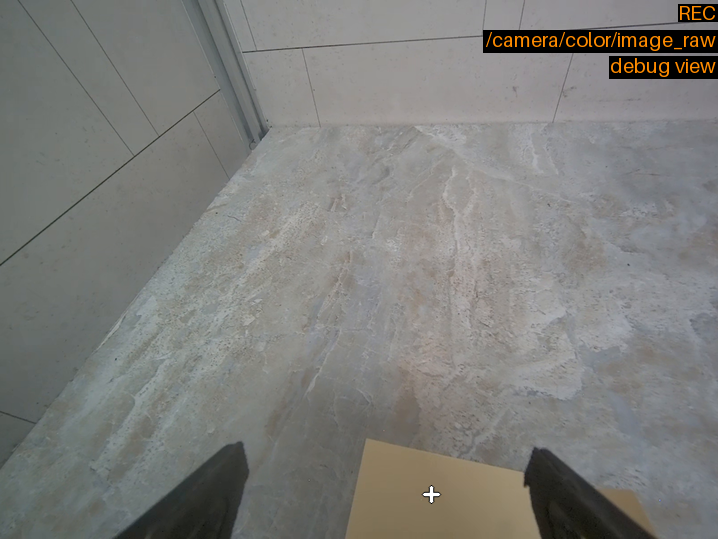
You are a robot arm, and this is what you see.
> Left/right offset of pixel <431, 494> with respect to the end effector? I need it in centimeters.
From here, 2.3 centimetres right.
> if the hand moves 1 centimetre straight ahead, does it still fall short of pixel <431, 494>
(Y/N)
Y.
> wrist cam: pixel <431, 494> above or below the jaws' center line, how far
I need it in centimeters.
Shift 5.9 centimetres down to line up.
